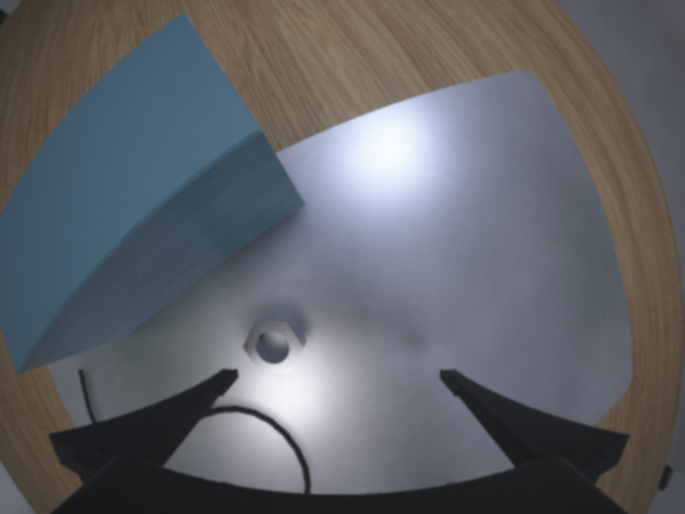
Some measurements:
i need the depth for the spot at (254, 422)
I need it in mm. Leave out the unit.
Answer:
138
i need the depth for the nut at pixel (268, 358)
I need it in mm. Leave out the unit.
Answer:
131
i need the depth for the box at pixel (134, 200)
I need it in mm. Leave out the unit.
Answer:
56
